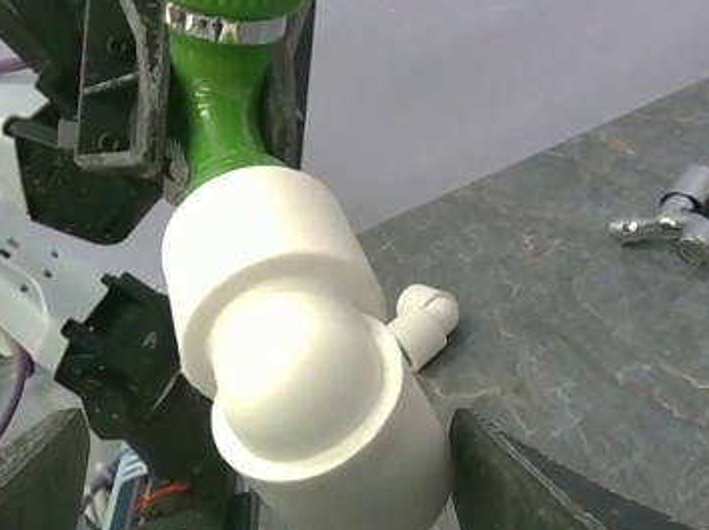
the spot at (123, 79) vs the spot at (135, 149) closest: the spot at (135, 149)
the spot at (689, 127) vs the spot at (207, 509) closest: the spot at (207, 509)
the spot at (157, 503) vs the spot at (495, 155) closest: the spot at (157, 503)
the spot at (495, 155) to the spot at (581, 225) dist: 21.2 centimetres
